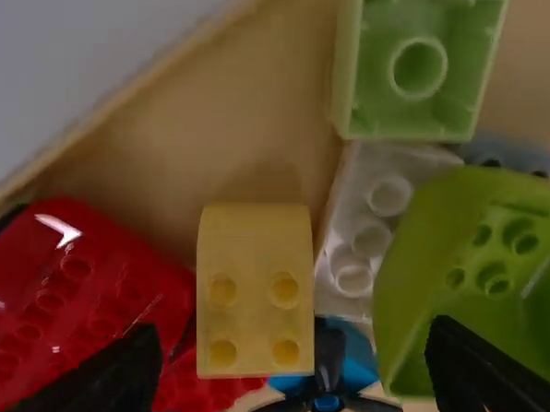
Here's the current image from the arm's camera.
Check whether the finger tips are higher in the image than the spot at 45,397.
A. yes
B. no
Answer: A
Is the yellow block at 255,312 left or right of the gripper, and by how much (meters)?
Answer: Left 0.011 m.
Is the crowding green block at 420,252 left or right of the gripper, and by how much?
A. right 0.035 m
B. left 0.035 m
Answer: A
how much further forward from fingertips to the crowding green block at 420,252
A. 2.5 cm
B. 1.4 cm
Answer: B
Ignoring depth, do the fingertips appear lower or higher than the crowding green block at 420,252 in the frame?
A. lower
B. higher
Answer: A
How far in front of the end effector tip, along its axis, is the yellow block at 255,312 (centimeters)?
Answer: 0.8 cm.
